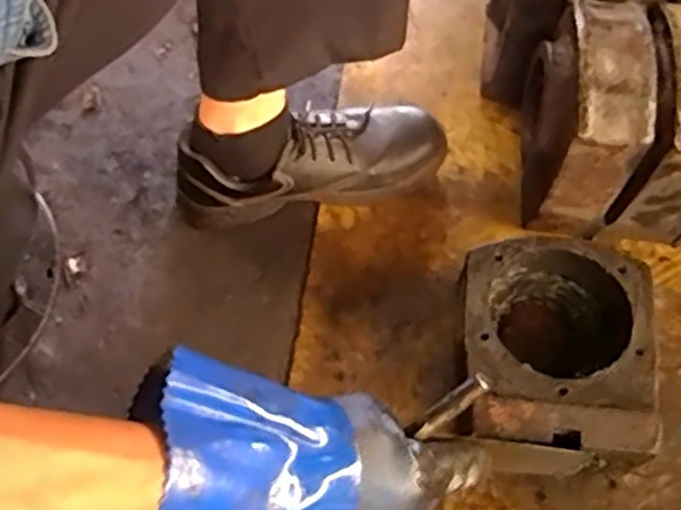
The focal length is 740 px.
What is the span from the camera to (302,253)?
740mm

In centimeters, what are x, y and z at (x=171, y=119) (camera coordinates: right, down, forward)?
(-18.9, -15.1, 82.7)

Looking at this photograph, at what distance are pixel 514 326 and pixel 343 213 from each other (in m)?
0.21

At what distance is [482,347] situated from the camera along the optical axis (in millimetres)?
607

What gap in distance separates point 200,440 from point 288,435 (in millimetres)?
48

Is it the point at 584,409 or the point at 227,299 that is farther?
the point at 227,299

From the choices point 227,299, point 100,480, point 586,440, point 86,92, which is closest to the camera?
point 100,480

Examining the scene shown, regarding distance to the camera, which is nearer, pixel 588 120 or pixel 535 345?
pixel 588 120

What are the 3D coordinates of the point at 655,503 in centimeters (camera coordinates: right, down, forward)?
(27.1, 21.5, 62.8)

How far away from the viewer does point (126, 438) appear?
0.34 metres

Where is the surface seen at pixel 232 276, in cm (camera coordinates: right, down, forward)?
(-10.6, 2.1, 72.6)

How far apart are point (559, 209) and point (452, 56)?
26.1 centimetres

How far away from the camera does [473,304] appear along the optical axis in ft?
2.06

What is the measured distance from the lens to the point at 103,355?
0.70 meters

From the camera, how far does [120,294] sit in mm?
720

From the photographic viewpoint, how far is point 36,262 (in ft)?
2.05

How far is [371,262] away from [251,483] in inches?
15.54

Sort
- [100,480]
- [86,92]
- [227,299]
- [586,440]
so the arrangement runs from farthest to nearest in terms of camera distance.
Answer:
[86,92] → [227,299] → [586,440] → [100,480]

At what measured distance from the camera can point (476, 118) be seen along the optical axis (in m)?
0.82

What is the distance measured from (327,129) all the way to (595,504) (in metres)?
0.42

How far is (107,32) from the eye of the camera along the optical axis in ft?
1.49

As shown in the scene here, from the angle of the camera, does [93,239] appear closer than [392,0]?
No

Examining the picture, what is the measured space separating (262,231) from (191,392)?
0.40 metres
